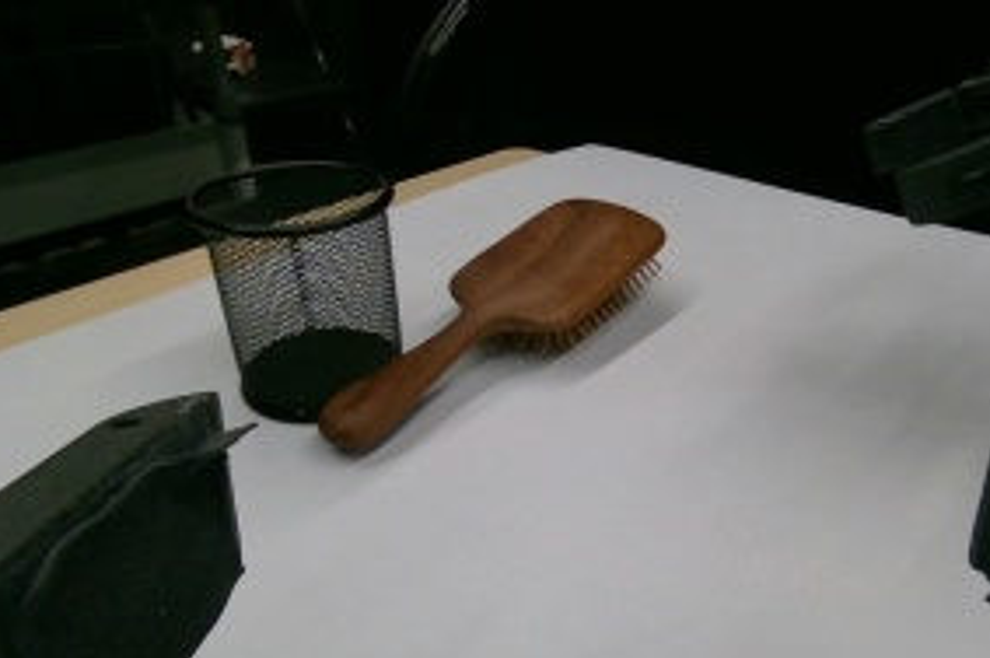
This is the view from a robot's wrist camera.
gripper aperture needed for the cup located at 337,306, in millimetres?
approx. 77 mm

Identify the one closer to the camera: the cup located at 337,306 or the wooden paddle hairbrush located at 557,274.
the cup

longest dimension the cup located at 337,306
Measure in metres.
approx. 0.113 m

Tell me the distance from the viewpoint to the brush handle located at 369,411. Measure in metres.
approx. 0.333 m

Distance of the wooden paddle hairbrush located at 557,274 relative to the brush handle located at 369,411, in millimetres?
approx. 131 mm

